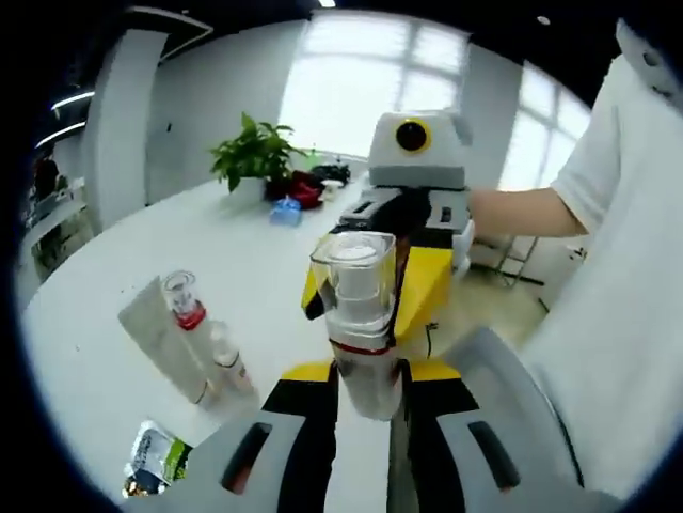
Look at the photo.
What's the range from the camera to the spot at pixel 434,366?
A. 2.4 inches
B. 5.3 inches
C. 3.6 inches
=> C.
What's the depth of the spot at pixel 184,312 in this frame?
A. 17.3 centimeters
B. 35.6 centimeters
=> A.
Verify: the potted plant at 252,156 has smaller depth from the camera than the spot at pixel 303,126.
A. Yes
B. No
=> A.
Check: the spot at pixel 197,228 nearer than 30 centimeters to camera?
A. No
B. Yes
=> A.
